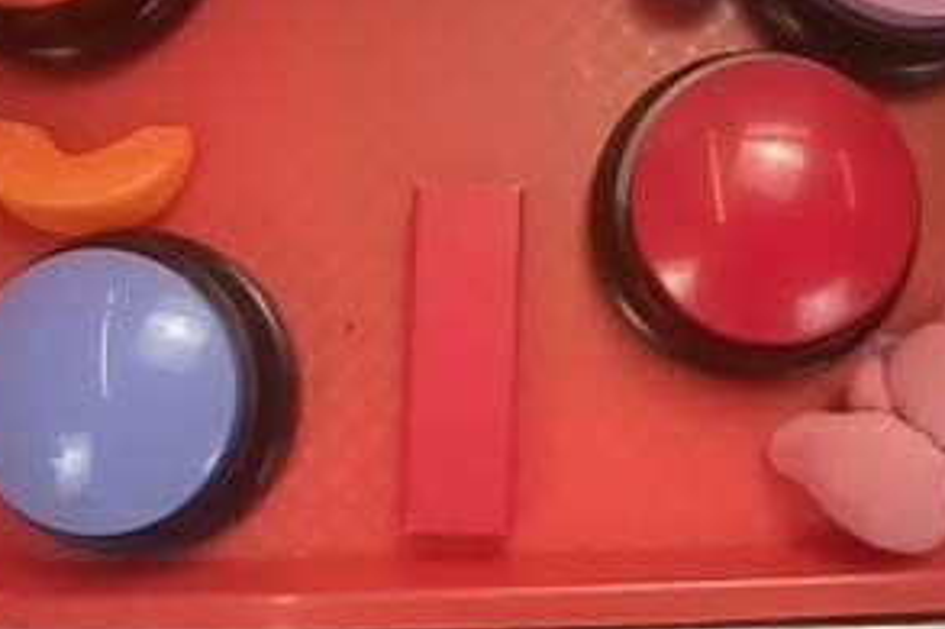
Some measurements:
<question>Which would a vertical shutter slit moving right-to-left across the frame expose last, the pink stuffed rabbit or the purple button at (x=111, y=385)?</question>
<answer>the purple button</answer>
<question>From the viewpoint of someone facing the lens, which side is the pink stuffed rabbit on when compared to the long red block at (x=466, y=362), right or left?</question>
<answer>left</answer>
<question>Looking through the back of a transparency of this image, is the red button at (x=759, y=198) on the right or left of the long red block at (x=466, y=362)?</question>
<answer>left</answer>
<question>Suppose a sheet of paper hides the photo's right half. Would most of the purple button at (x=111, y=385) be hidden?</question>
<answer>no</answer>
<question>To drag the red button at (x=759, y=198) toward the middle of the image, which side of it do you hold, right or left?</question>
<answer>left</answer>
